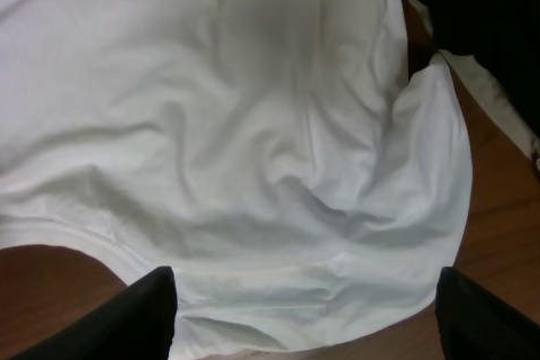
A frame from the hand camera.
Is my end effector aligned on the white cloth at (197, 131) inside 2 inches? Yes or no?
No
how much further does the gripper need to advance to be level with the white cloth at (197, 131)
20.3 centimetres
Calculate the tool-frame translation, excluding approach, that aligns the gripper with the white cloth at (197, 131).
8.7 centimetres to the left and 2.7 centimetres down
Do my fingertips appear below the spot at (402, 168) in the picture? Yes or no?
Yes
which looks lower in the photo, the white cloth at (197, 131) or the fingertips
The fingertips
